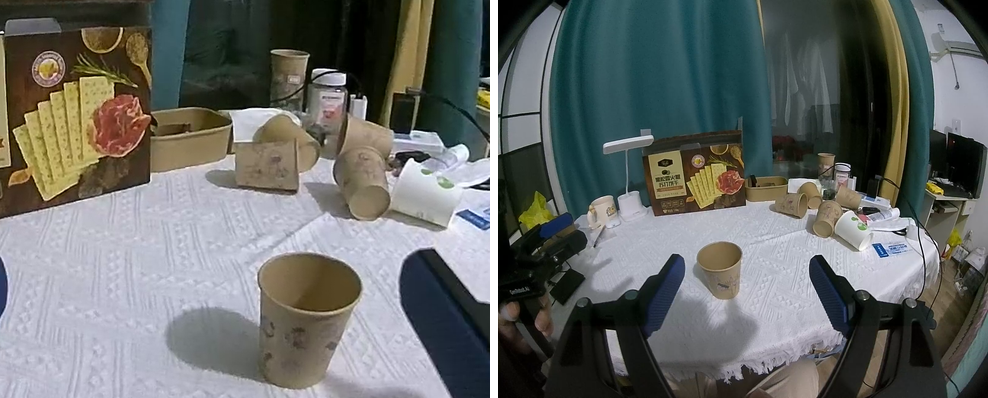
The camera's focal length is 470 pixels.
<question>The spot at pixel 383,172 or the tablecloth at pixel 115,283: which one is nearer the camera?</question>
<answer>The tablecloth at pixel 115,283.</answer>
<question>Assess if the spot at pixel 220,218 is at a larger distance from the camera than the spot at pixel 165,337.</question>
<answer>Yes.</answer>
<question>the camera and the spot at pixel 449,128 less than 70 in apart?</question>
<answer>Yes.</answer>
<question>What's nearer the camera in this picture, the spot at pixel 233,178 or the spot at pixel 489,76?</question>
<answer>The spot at pixel 233,178.</answer>
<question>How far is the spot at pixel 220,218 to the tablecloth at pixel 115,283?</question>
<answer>~6.9 in.</answer>
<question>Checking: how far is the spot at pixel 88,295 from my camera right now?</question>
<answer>~16.3 in.</answer>
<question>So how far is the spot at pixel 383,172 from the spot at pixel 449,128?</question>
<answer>~31.0 in.</answer>
